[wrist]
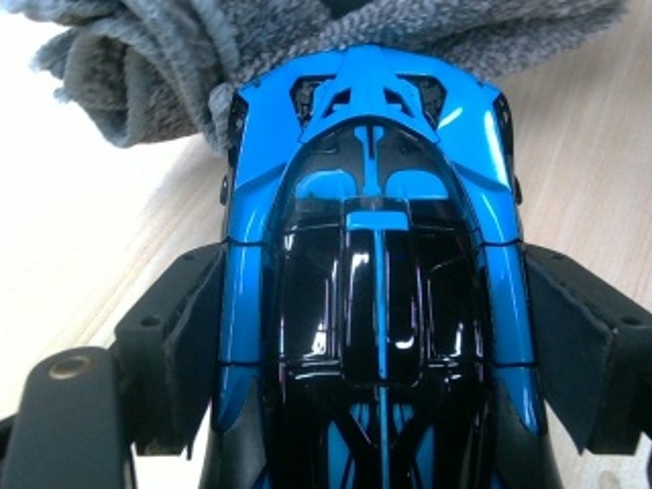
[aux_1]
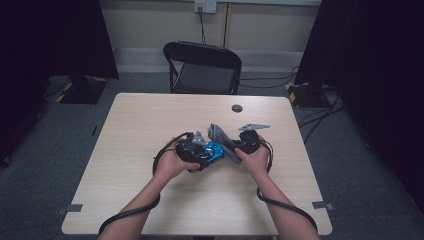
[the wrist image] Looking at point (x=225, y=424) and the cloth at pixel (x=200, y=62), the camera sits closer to point (x=225, y=424).
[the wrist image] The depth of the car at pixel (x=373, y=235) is 8 centimeters.
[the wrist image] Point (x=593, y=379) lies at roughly 7 centimeters from the camera.
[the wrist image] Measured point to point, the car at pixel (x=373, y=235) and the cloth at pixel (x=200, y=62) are 8 centimeters apart.
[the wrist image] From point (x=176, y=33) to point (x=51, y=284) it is 11 centimeters.
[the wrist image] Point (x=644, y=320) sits 6 centimeters from the camera.
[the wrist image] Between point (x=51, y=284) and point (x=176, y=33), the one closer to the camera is point (x=176, y=33).
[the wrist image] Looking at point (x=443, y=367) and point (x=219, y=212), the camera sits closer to point (x=443, y=367).
